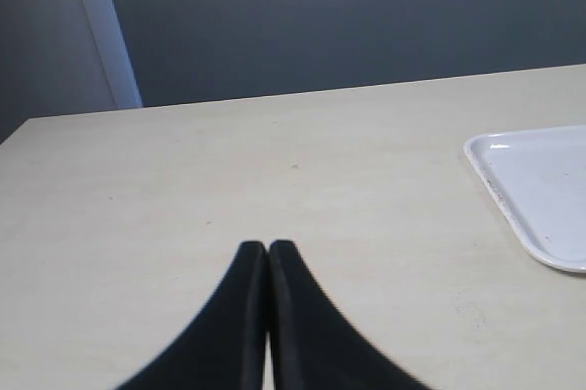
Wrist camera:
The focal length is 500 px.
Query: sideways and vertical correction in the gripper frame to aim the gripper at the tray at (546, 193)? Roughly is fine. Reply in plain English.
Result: The sideways and vertical offset from the gripper's axis to the tray at (546, 193) is 25 centimeters right and 12 centimeters down.
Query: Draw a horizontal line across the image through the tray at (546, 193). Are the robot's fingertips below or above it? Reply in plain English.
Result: The robot's fingertips appear below the tray at (546, 193) in the image.
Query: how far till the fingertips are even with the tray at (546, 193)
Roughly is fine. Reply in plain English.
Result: For the fingertips to be even with the tray at (546, 193), the arm must advance 29 centimeters.
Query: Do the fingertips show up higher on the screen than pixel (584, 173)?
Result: No.
